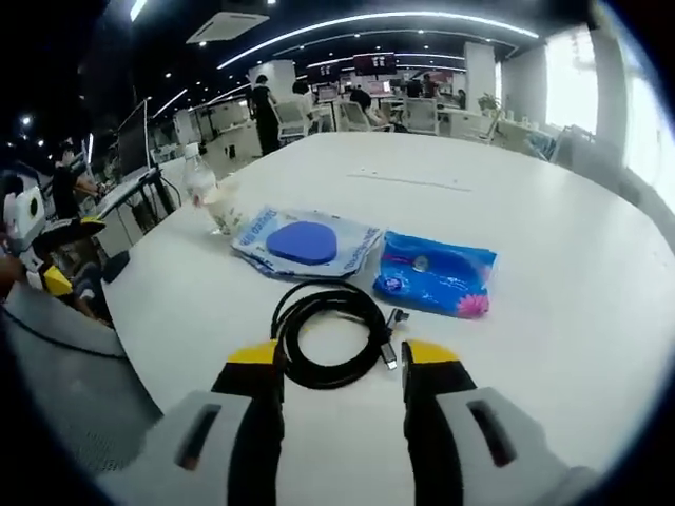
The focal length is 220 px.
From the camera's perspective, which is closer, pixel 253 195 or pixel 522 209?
pixel 522 209

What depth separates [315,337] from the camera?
20.6 centimetres

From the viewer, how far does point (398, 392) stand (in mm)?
154

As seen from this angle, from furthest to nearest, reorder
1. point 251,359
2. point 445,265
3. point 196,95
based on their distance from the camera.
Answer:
1. point 196,95
2. point 445,265
3. point 251,359

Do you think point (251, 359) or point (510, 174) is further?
point (510, 174)

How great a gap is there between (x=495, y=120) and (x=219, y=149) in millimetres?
5737

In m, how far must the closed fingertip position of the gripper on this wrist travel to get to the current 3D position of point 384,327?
0.072

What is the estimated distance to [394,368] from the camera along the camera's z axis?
0.171 metres

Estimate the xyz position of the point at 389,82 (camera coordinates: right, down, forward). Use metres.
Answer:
(0.690, -2.382, 2.503)

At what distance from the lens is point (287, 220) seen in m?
0.357

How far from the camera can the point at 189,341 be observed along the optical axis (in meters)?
0.203

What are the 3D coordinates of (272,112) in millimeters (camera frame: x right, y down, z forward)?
(-1096, -2156, 2935)

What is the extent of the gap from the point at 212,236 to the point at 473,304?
1.419 ft

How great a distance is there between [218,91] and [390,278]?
21.360 ft

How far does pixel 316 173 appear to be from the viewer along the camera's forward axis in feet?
1.843

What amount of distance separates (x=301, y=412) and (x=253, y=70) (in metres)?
6.421

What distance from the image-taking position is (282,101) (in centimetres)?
241.1

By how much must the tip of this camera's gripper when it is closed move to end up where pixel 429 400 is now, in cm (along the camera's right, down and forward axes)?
(1.9, -0.3, -6.9)

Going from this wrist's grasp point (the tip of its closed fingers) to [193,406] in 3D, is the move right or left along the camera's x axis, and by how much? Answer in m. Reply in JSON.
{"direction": "left", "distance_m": 0.058}

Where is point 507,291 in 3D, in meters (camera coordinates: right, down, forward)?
(0.202, 0.053, 0.212)

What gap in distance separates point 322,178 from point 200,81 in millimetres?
6377

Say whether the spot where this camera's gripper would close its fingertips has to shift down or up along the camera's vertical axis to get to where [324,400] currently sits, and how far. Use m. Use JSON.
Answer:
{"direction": "down", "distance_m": 0.073}

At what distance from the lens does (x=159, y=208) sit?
1.357 metres

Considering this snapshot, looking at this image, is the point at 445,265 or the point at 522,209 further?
the point at 522,209

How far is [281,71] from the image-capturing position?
4.160 m

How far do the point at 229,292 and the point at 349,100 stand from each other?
243.5 centimetres

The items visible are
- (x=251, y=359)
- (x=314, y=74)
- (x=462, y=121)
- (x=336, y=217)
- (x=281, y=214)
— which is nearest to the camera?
(x=251, y=359)
